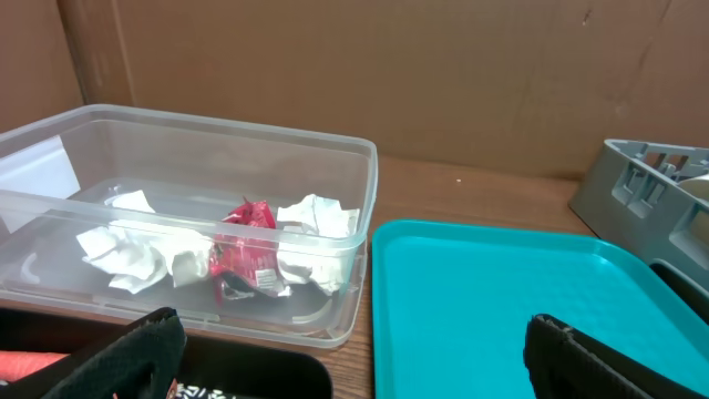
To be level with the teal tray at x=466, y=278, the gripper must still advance 0.223 m.
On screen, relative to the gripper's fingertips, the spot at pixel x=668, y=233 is higher.
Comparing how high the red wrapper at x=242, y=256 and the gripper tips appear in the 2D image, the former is higher.
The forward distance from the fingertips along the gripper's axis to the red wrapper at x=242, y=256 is 0.143 m.
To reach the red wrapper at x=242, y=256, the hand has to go left.
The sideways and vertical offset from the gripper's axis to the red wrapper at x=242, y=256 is 0.081 m left and 0.077 m down.
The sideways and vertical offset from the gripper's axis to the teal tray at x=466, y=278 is 0.113 m right and 0.160 m down.
